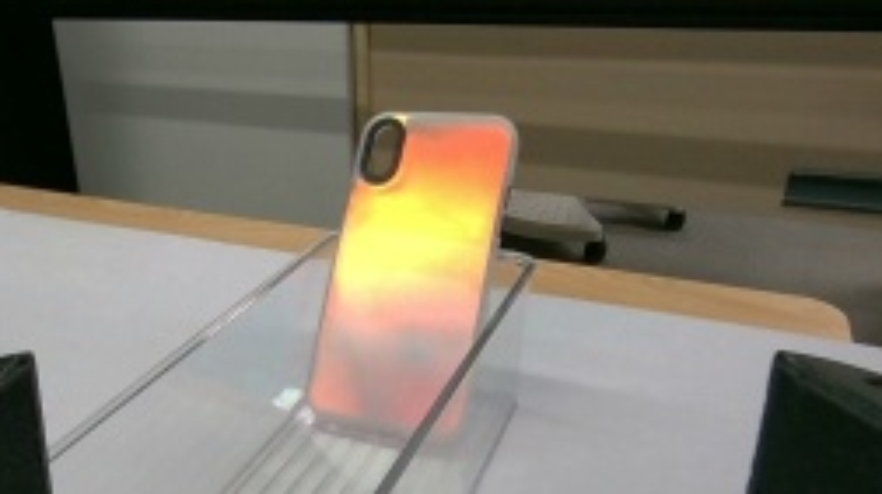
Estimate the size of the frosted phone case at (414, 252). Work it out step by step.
Physical size ≈ 14.4 cm
Endpoints: (377, 430), (443, 118)
Apparent size = √((443 - 377)² + (430 - 118)²) = 319 px
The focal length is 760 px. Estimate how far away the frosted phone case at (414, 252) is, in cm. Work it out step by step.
Depth = focal length · physical size / apparent size = 760 · 14.4 / 319 = 34.3 cm
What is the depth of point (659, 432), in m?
0.333
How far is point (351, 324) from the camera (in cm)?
34.7
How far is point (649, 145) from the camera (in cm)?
137.6
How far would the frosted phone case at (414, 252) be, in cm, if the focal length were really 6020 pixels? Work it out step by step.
Depth = focal length · physical size / apparent size = 6020 · 14.4 / 319 = 271.7 cm
